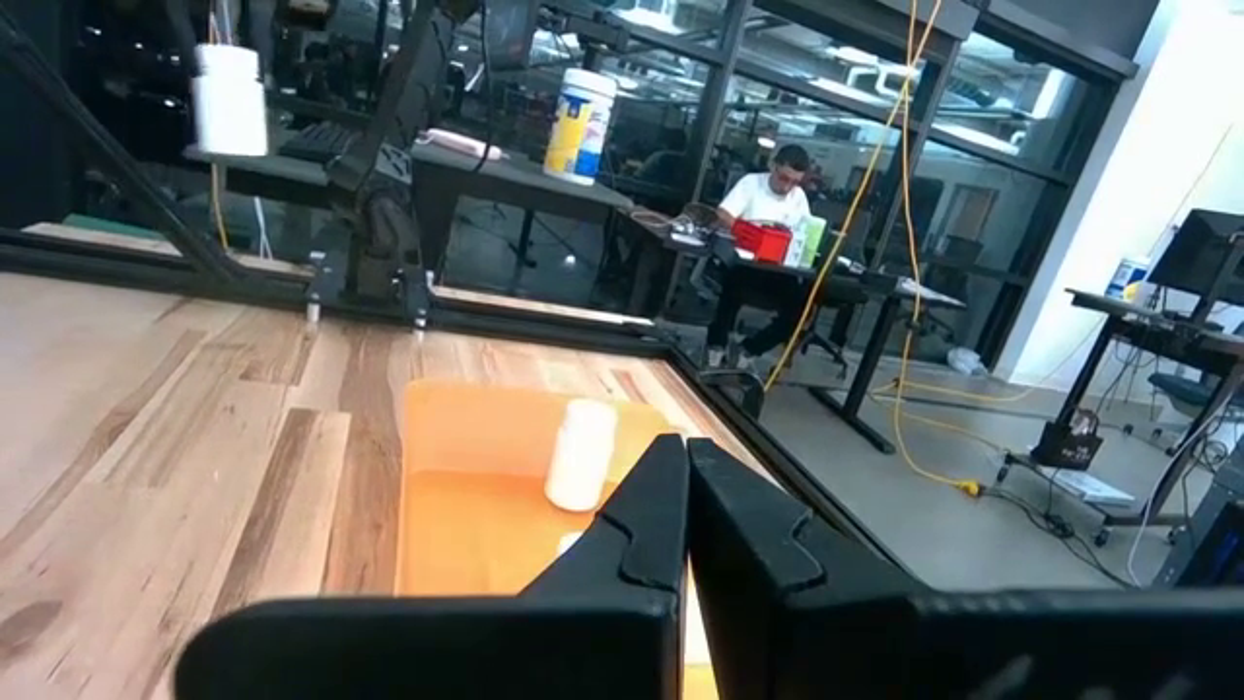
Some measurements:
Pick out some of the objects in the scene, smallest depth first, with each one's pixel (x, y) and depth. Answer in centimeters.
1. orange plastic bin: [477, 518], 41.3 cm
2. white container: [230, 111], 43.1 cm
3. white container: [584, 448], 44.0 cm
4. black standing desk: [442, 175], 121.2 cm
5. white container: [574, 152], 134.9 cm
6. black standing desk: [652, 275], 260.4 cm
7. black standing desk: [1143, 331], 271.5 cm
8. black standing desk: [848, 280], 296.2 cm
9. office chair: [939, 275], 433.7 cm

